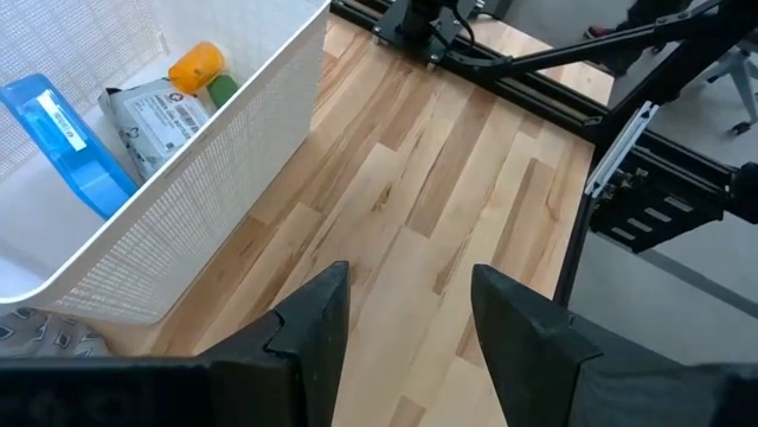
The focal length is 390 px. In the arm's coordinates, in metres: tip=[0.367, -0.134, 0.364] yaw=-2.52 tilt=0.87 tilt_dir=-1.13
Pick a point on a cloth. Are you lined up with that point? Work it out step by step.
Cloth: pixel (40, 333)
Where the gripper would land if lowered straight down: (324, 388)
Offset right in the image ≈ -0.278 m
Offset up in the image ≈ 0.041 m
Image right, in the arm's axes = (cos(yaw), sin(yaw)) = (cos(-2.52), sin(-2.52)) = (-0.813, -0.582)
Image up, in the arm's axes = (-sin(yaw), cos(yaw)) = (0.582, -0.813)
Move = offset right × image right + offset up × image up = -0.278 × (-0.813, -0.582) + 0.041 × (0.582, -0.813) = (0.250, 0.128) m
Goal = tip + move = (0.367, -0.134) + (0.250, 0.128) = (0.617, -0.006) m
Distance to move = √(0.250² + 0.128²) = 0.281 m
Lined up (within 0.02 m)? 0.281 ≥ 0.02, so no
